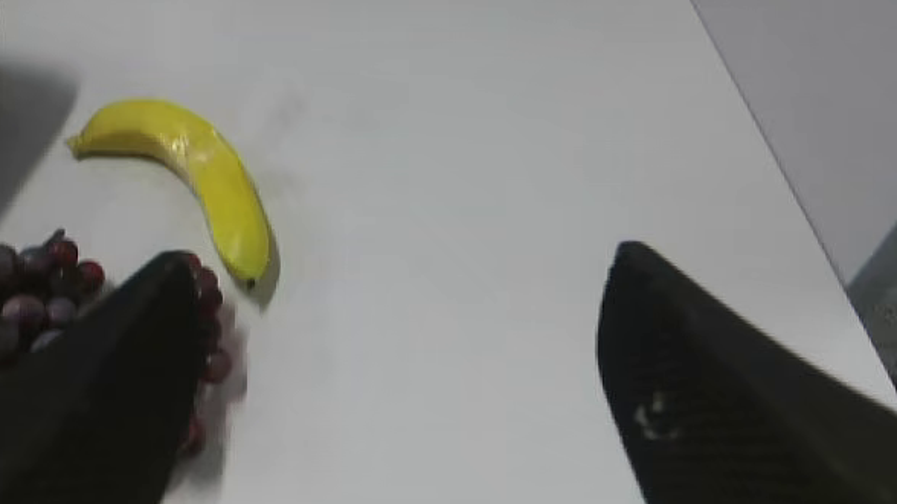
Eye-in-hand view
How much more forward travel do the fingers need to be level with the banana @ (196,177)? 33.2 cm
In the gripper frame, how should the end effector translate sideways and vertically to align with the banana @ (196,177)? 12.7 cm left, 13.8 cm down
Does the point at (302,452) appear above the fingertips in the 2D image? no
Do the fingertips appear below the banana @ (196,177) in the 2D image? yes
